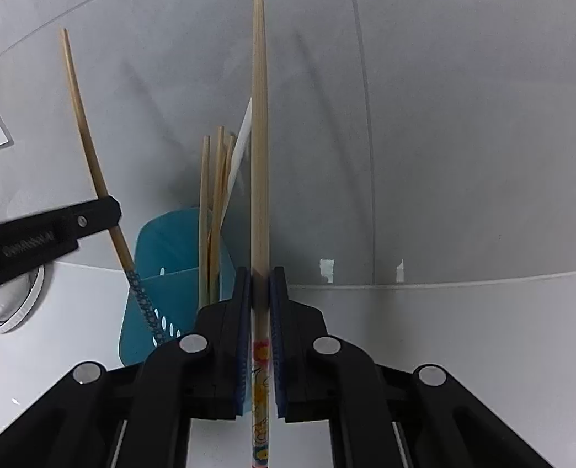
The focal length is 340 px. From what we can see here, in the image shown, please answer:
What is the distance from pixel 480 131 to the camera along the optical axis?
209 millimetres

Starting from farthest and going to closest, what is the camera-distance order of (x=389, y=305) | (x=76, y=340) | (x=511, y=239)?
(x=76, y=340), (x=389, y=305), (x=511, y=239)

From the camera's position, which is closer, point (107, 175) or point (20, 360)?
point (107, 175)

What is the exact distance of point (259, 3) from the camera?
0.140 m

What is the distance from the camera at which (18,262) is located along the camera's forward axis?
8.2 cm

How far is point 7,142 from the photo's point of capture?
29.5cm

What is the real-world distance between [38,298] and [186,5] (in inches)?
20.17

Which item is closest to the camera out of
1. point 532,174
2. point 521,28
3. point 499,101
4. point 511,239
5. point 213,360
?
point 213,360

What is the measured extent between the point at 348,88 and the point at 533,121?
143 mm

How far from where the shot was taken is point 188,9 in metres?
0.177

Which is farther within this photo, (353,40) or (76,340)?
(76,340)

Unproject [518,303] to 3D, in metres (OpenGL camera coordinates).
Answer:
(0.255, -0.084, -0.310)

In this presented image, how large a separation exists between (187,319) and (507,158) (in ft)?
1.005

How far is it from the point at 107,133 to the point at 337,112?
202 millimetres

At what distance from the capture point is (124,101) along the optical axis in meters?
0.238

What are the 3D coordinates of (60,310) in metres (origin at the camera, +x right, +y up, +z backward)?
(-0.340, -0.127, -0.426)

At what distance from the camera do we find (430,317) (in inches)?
13.04

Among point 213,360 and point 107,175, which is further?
point 107,175

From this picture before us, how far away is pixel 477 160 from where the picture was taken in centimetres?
22.7

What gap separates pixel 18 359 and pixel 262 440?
0.469 metres

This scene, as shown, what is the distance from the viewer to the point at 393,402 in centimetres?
7.2

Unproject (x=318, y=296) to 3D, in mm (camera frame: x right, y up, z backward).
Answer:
(35, -70, -378)

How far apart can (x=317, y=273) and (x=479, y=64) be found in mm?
260
